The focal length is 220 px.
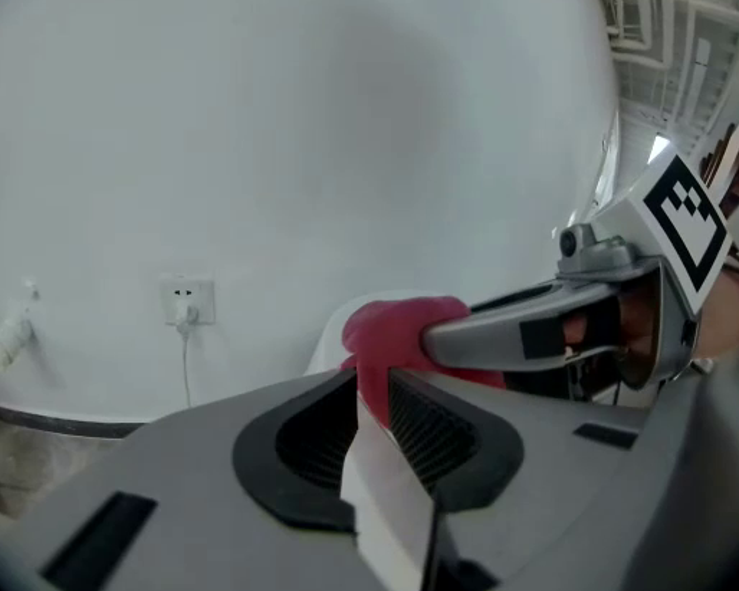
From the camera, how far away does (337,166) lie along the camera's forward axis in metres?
0.284

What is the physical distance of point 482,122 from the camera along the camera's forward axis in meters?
0.357

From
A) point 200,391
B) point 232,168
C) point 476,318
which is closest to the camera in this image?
point 476,318

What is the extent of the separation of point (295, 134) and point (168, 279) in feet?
0.892

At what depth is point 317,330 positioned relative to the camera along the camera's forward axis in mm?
434

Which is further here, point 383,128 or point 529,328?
point 383,128

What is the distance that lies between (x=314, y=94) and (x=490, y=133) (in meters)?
0.419

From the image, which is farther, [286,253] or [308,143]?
[286,253]

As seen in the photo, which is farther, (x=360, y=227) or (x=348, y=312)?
(x=360, y=227)

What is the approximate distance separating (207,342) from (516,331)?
429 millimetres

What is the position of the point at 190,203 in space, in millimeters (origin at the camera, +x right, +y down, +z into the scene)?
(-231, -111, 215)

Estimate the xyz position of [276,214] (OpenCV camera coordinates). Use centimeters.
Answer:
(-13.4, -11.4, 28.3)

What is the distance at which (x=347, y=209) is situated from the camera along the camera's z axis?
0.333 m

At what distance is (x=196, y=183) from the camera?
0.675 feet

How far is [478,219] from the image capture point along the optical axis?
0.513 m

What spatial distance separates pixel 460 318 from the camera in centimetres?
12.2

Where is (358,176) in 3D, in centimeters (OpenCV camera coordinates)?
(-1.7, -18.8, 30.9)

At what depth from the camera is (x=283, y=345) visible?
413mm

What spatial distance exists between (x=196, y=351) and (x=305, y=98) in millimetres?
441

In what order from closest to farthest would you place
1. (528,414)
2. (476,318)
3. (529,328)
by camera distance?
(528,414) → (529,328) → (476,318)

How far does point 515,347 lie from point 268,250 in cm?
32.1

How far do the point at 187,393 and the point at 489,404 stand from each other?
0.545 meters

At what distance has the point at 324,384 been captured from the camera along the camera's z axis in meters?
0.092
